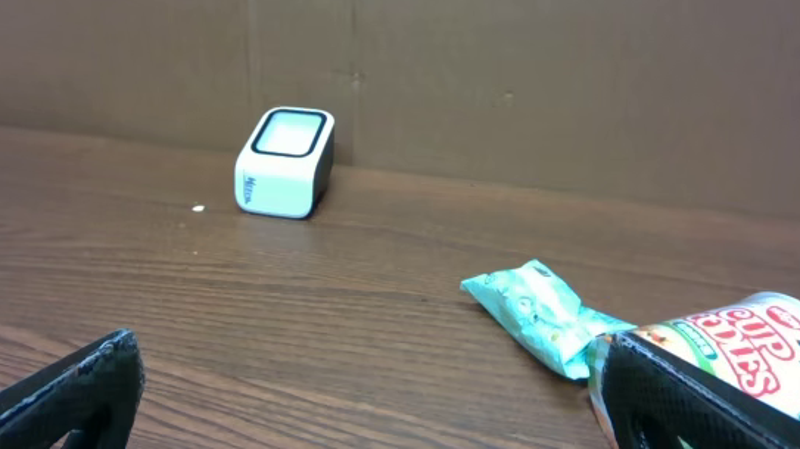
(1) The teal packet @ (x=526, y=296) — how far ahead of the fingertips along the approach axis?
Options: 418mm | 808mm | 216mm
Solution: 216mm
(2) Must the jaws be moved left so they line up with the teal packet @ (x=526, y=296)?
Options: Yes | No
Solution: No
